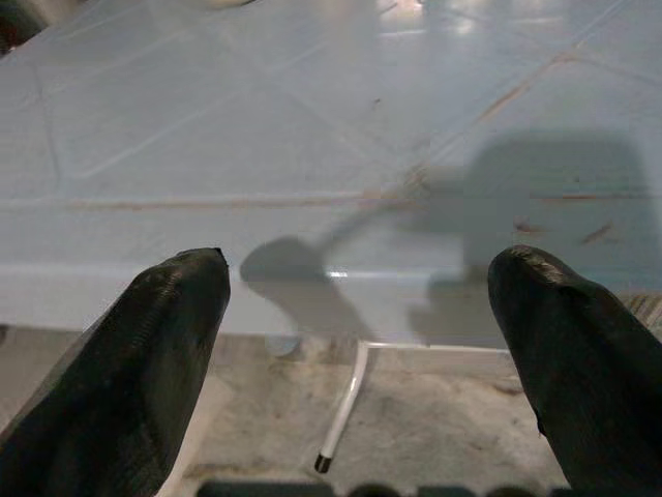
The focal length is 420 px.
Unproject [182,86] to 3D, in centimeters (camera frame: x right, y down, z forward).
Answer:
(-8.0, -8.6, 22.1)

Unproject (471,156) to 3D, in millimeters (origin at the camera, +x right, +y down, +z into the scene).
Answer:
(48, -32, 145)

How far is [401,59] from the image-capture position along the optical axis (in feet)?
0.659

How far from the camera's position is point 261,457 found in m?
0.787

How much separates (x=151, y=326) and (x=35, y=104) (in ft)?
0.794

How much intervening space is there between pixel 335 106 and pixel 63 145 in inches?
5.15

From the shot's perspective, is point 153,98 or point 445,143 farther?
point 153,98

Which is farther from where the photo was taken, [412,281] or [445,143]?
[445,143]

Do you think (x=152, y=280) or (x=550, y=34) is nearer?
(x=152, y=280)

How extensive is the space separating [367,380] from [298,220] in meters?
0.771

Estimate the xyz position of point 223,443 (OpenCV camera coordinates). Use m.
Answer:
(-0.214, 0.381, 0.812)

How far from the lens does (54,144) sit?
0.653ft

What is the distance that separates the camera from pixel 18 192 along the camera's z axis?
17.5 centimetres

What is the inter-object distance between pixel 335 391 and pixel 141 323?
82.9cm

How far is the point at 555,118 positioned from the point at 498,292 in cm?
9.0

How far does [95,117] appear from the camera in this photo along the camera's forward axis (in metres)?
0.212

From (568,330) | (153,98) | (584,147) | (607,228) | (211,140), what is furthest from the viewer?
(153,98)

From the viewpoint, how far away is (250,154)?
0.166 meters

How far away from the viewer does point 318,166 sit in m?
0.154

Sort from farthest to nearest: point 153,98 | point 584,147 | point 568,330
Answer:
point 153,98 > point 584,147 > point 568,330

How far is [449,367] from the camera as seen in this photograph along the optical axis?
84.5 centimetres

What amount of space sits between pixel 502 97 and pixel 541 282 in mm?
112

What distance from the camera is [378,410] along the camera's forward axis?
80.9 cm
